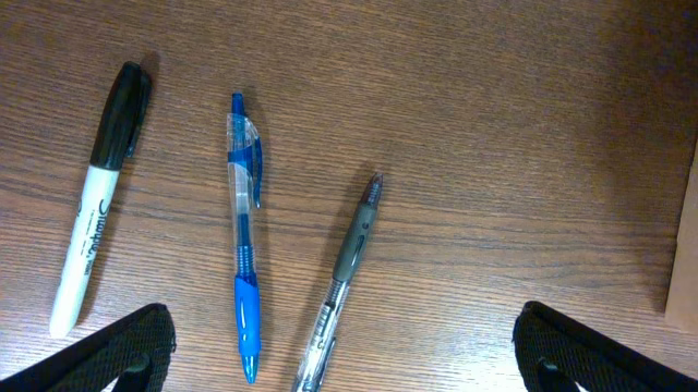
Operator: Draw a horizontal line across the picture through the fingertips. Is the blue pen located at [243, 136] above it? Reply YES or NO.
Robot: YES
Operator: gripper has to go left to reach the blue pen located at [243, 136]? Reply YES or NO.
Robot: YES
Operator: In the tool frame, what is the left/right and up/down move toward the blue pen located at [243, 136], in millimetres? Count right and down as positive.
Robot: (-50, -24)
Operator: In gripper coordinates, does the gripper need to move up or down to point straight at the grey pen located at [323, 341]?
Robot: down
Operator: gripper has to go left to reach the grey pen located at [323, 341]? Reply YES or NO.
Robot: YES
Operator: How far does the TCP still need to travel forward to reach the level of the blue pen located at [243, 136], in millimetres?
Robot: 92
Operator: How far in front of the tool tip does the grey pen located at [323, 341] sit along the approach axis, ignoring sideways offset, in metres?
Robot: 0.057
